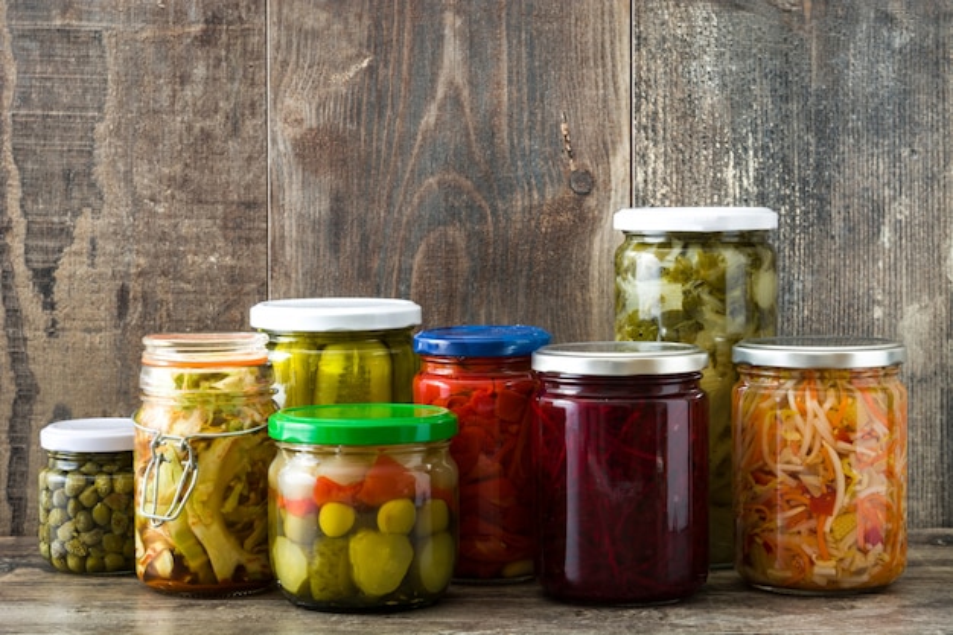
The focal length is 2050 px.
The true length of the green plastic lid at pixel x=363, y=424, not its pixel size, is 85 millimetres.
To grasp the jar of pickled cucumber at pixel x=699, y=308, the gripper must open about 79 millimetres.
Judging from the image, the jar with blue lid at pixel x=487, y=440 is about 125 millimetres long.
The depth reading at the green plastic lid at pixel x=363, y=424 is 926 millimetres.
